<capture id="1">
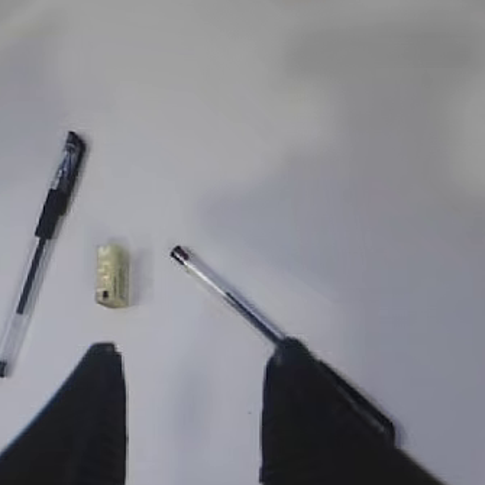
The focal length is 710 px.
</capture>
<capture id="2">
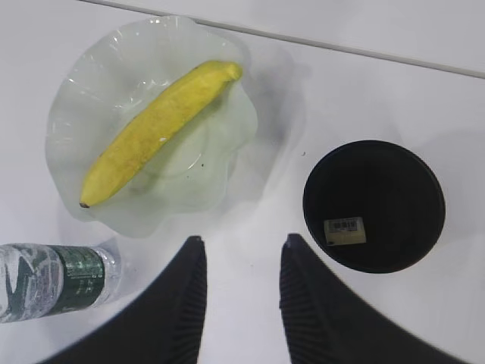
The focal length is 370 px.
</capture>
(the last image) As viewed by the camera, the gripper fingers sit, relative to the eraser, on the left.
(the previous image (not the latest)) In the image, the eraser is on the left.
